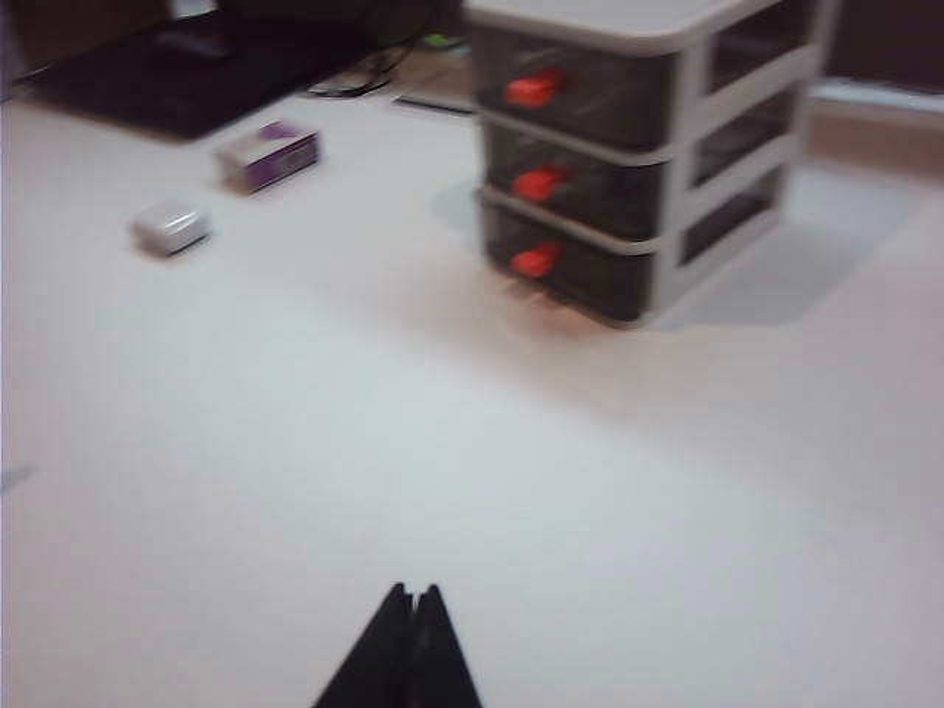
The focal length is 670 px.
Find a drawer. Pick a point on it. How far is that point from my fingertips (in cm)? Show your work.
Where the fingertips would meet: at (417, 613), depth ≈ 9.6 cm
Drawer: at (620, 198), depth ≈ 33.8 cm
Ahead = object depth - fingertip depth = 33.8 - 9.6 = 24.2 cm
Right of the fingertips ≈ 7.9 cm
Down from the fingertips ≈ -11.5 cm
Distance = √(ahead² + right² + down²) = √(24.2² + 7.9² + (-11.5)²) = 27.9 cm
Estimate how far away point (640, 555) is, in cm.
27.6
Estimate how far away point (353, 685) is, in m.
0.08
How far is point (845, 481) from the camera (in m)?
0.29
